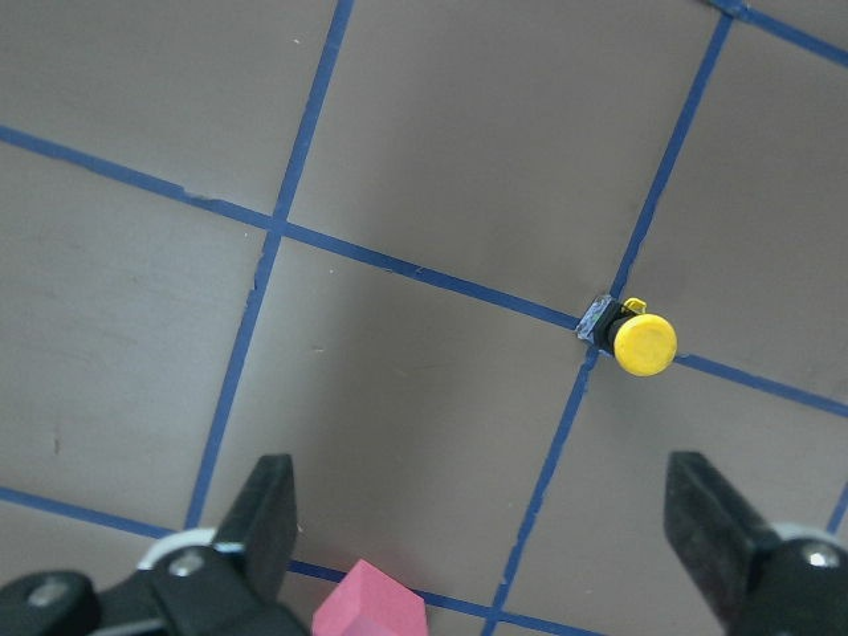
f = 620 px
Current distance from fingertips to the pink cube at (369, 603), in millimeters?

Roughly 311 millimetres.

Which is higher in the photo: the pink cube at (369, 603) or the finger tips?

The finger tips.

